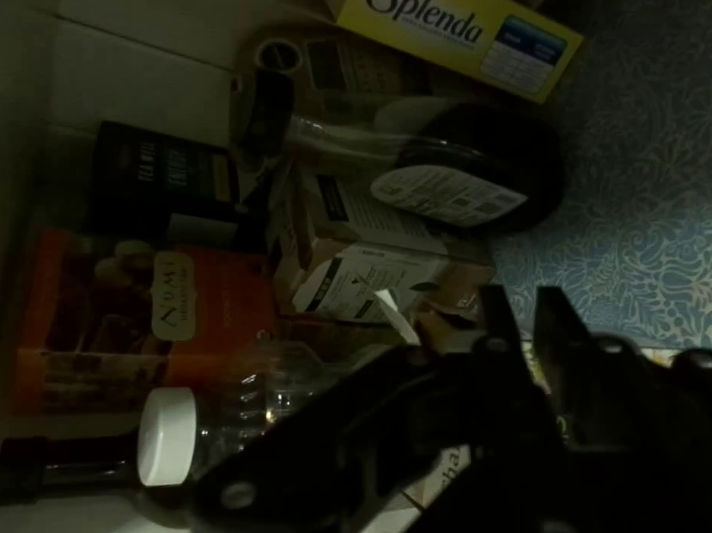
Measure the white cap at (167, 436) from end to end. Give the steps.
Physical span ≈ 3.9 cm
Endpoints: (167, 388), (167, 485)
Apparent span = 485 - 388 = 97 px
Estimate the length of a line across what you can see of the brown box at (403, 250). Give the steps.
Physical span ≈ 15.0 cm
Endpoints: (267, 237), (489, 259)
Apparent span = √((489 - 267)² + (259 - 237)²) = 223 px
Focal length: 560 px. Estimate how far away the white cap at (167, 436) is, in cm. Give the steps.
Depth = focal length · physical span / apparent span = 560 · 3.9 / 97 = 22.5 cm
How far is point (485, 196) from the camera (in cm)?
31.8
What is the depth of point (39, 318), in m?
0.282
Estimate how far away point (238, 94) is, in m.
0.292
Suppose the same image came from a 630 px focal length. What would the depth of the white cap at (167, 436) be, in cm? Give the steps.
Depth = focal length · physical span / apparent span = 630 · 3.9 / 97 = 25.3 cm
